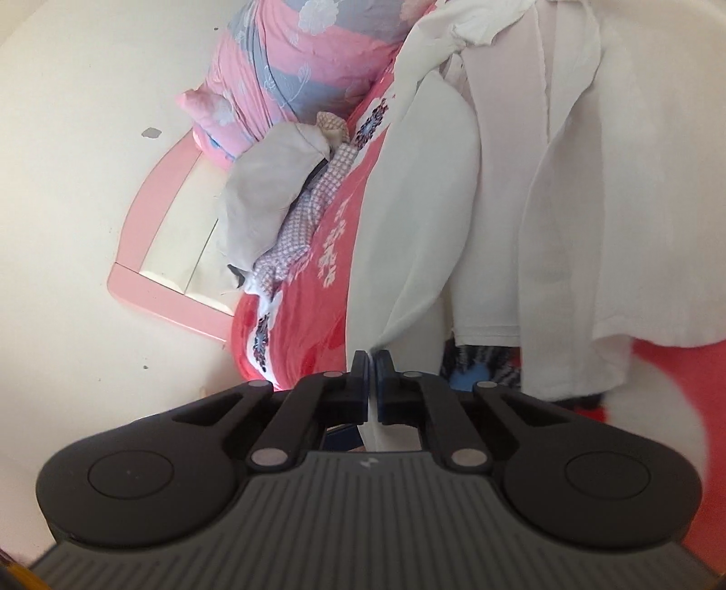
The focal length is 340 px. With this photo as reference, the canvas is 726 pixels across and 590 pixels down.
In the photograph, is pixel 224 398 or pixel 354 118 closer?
pixel 224 398

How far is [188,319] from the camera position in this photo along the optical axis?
1.036 meters

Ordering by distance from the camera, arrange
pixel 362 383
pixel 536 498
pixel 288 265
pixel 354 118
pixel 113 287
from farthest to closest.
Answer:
pixel 113 287
pixel 354 118
pixel 288 265
pixel 362 383
pixel 536 498

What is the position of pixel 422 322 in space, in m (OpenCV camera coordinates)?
(0.026, 0.021, 0.163)

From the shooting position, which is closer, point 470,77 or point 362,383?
point 362,383

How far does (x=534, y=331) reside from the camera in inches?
5.06

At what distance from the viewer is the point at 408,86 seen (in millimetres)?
349

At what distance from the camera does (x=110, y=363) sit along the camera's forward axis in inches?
36.45

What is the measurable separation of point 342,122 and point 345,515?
0.780 meters

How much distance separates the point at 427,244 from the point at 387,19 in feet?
2.654

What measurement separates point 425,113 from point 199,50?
64.65 inches

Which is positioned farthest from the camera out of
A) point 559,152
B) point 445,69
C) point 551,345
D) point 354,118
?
point 354,118

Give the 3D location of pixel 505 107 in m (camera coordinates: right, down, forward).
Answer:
(0.108, -0.137, 0.231)

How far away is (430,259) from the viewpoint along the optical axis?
17.7 cm

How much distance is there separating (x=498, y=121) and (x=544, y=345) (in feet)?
0.617

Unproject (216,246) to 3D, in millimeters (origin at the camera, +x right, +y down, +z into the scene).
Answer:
(-537, -114, 1104)

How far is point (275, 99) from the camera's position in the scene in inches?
32.06

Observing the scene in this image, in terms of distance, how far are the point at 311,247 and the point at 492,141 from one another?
1.437 feet

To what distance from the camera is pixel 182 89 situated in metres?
1.189

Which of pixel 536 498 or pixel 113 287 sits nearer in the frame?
pixel 536 498

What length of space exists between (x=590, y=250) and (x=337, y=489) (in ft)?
0.440

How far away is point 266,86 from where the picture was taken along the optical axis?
2.598ft

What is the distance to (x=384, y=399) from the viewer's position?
9.2 cm
